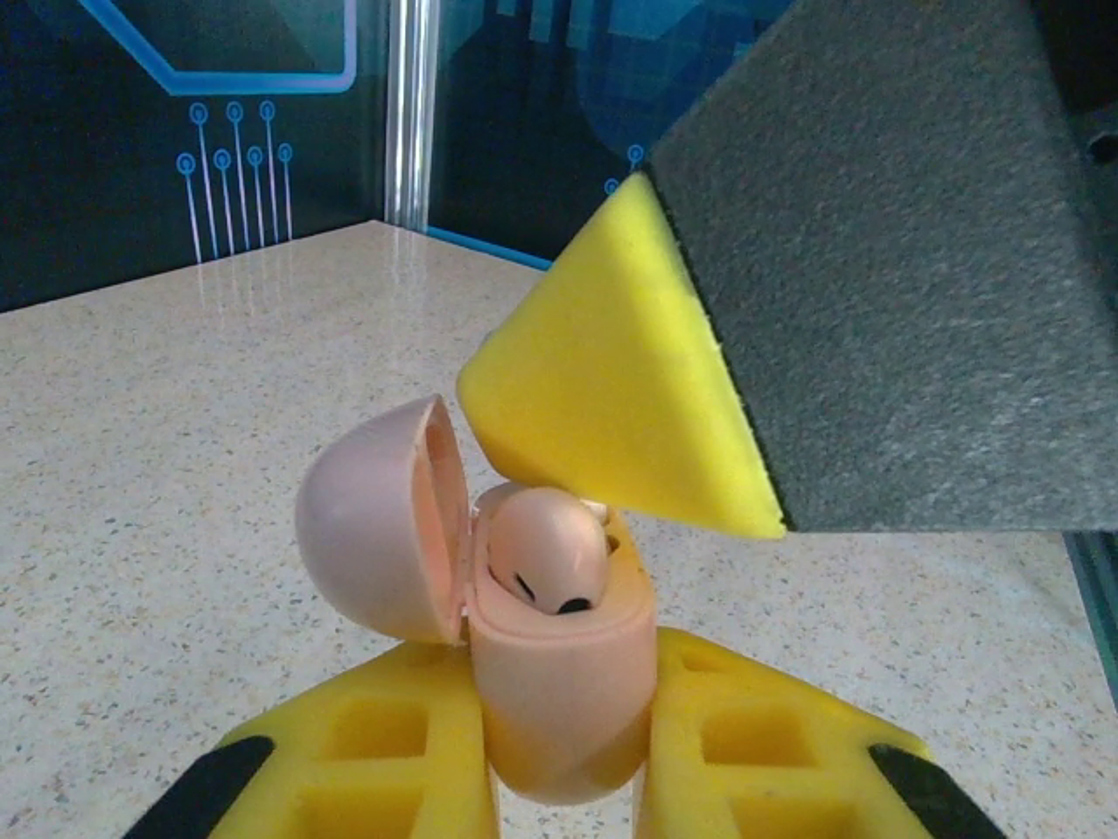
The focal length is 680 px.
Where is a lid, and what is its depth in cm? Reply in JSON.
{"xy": [371, 514], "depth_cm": 6.5}
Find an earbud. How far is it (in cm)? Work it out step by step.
Location: (545, 551)
Edge pixels: (545, 486), (545, 612)
Size in pixels = 612 - 486 = 126 px
Real size ≈ 1.3 cm
Distance from the camera = focal length · real size / size in pixels = 680 · 1.3 / 126 = 7.0 cm
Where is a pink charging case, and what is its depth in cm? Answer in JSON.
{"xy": [559, 684], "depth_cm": 6.5}
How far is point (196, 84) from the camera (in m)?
0.560
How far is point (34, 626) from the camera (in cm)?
26.5
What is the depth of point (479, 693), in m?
0.069
